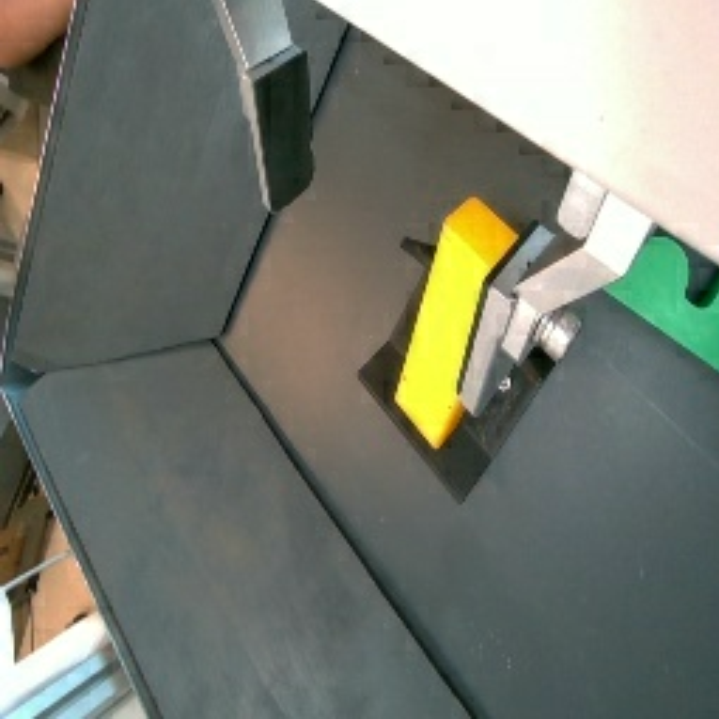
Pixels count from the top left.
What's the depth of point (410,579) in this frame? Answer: 417 millimeters
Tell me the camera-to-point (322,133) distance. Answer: 431 millimeters
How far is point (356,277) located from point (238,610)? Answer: 263 millimeters
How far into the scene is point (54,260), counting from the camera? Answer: 460 millimeters
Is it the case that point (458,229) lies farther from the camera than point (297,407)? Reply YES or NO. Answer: NO
